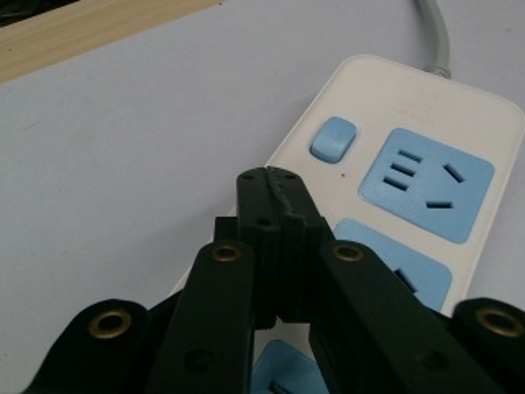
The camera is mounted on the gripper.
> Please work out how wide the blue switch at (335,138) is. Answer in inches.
0.5 in
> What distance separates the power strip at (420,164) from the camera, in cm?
11.6 cm
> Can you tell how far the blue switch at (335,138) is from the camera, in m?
0.122 m
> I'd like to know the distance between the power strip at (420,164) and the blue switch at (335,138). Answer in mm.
29 mm
